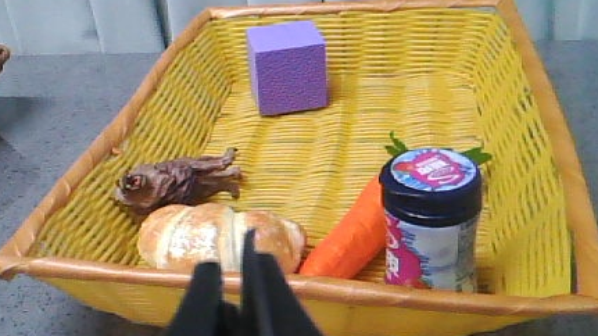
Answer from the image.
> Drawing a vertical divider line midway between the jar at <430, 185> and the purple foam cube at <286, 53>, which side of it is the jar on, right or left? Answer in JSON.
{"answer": "right"}
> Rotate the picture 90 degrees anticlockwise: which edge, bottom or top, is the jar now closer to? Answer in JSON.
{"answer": "top"}
